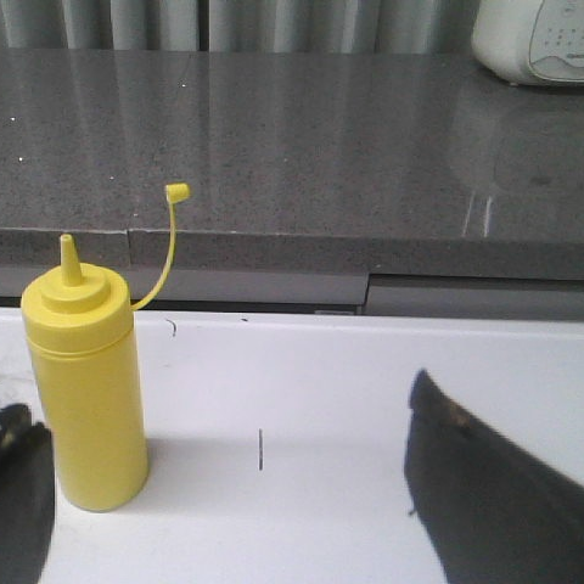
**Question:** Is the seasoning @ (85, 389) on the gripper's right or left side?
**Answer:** Left!

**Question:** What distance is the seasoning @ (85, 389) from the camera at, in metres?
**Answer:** Around 0.341 m.

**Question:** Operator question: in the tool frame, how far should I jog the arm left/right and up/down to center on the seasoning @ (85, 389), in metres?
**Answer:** Left: 0.077 m / down: 0.108 m.

